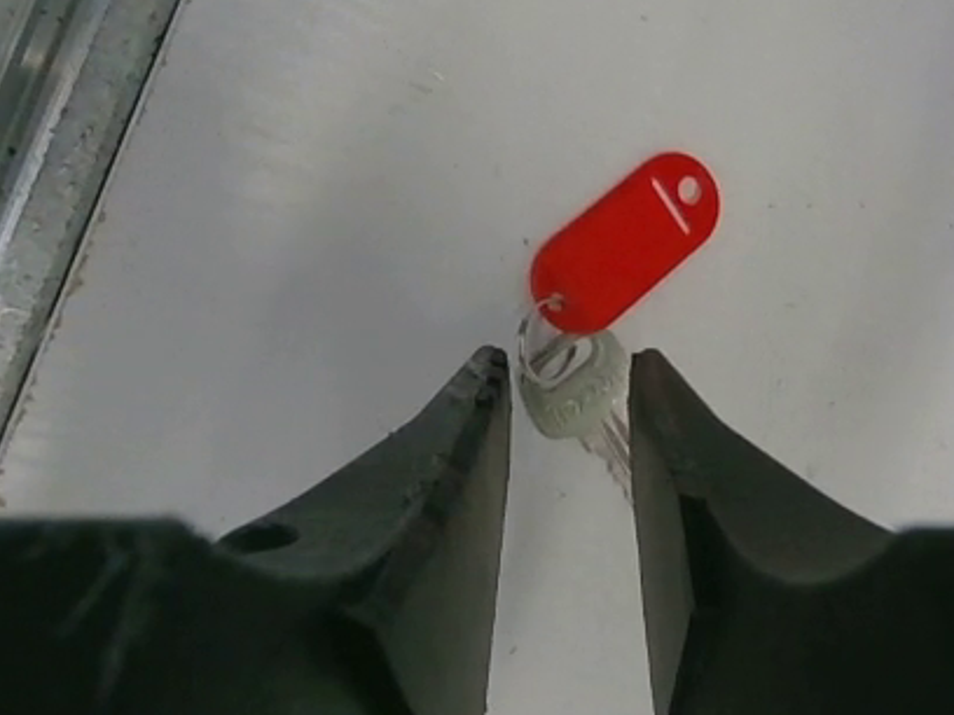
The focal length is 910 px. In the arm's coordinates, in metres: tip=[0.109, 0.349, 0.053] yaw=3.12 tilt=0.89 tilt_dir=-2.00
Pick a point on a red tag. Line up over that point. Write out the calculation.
Red tag: at (618, 248)
Going straight down, the gripper lands at: (491, 335)
Error right in the picture ≈ 0.027 m
Error up in the picture ≈ 0.017 m
Picture right, in the arm's axes = (cos(yaw), sin(yaw)) = (cos(3.12), sin(3.12)) = (-1.000, 0.022)
Picture up, in the arm's axes = (-sin(yaw), cos(yaw)) = (-0.022, -1.000)
Move = error right × picture right + error up × picture up = 0.027 × (-1.000, 0.022) + 0.017 × (-0.022, -1.000) = (-0.027, -0.016) m
New position = tip + move = (0.109, 0.349) + (-0.027, -0.016) = (0.082, 0.333) m
Length of the move = √((-0.027)² + (-0.016)²) = 0.031 m
Lined up before moving (within 0.02 m)? 0.031 ≥ 0.02, so no
